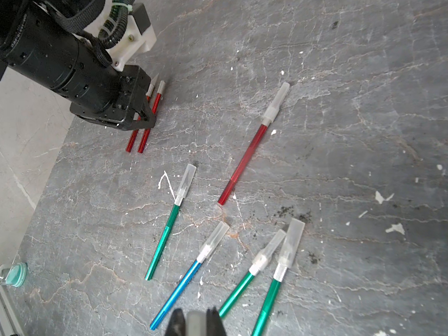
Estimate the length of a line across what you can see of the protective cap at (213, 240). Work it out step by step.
Real span ≈ 4.9 cm
Opposite edges: (198, 261), (226, 223)
Span in the image = √((226 - 198)² + (261 - 223)²) = 47 px
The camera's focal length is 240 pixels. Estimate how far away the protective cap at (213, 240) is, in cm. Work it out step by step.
Distance = focal length · real span / span in the image = 240 · 4.9 / 47 = 25.0 cm
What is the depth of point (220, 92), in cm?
31.9
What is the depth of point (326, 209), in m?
0.212
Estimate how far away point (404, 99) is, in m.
0.202
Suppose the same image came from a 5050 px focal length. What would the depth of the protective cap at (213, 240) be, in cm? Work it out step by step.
Distance = focal length · real span / span in the image = 5050 · 4.9 / 47 = 526.5 cm
